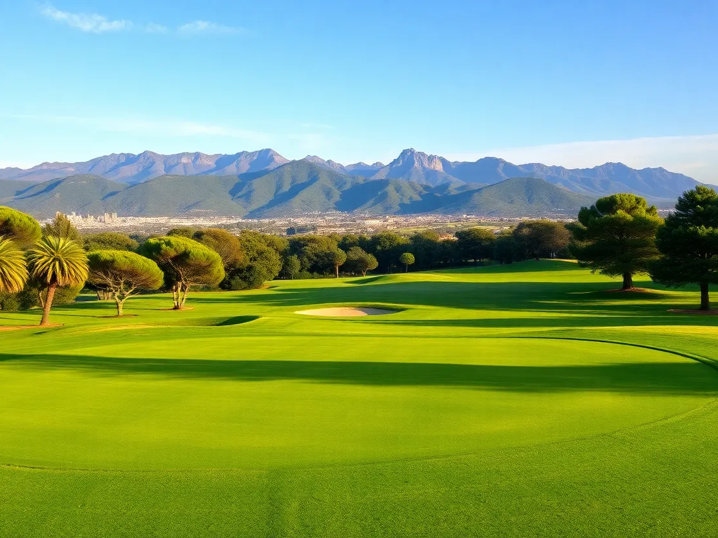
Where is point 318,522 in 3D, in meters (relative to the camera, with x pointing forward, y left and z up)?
(5.75, 0.42, -2.62)

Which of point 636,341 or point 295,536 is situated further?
point 636,341

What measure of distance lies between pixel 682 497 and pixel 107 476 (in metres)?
6.80

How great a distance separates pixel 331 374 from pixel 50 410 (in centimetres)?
580

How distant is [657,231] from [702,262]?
4.07 meters

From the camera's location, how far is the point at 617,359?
14278 millimetres

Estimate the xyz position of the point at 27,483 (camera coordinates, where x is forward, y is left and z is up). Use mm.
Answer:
(6953, 4163, -2697)

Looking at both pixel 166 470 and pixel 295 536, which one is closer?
pixel 295 536

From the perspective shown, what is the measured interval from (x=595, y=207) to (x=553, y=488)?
5073 cm

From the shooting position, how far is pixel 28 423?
961 cm

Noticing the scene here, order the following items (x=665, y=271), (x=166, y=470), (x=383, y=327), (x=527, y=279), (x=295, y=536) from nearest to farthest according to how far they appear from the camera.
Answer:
(x=295, y=536) < (x=166, y=470) < (x=383, y=327) < (x=665, y=271) < (x=527, y=279)

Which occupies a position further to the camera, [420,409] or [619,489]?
[420,409]

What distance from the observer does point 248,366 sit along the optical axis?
1455 centimetres

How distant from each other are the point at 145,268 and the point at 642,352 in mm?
36870

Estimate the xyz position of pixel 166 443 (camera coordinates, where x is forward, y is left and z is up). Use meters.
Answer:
(8.31, 2.89, -2.63)

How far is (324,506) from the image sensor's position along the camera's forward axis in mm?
6072

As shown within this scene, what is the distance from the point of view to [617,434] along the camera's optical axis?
8.04 m

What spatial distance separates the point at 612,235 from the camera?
47430 mm

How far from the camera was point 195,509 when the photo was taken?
613 cm

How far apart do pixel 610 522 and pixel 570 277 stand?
63.9m

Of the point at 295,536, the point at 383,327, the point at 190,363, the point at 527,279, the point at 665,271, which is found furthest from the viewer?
the point at 527,279

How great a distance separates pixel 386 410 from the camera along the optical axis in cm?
981

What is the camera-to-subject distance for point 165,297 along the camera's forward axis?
60667 mm
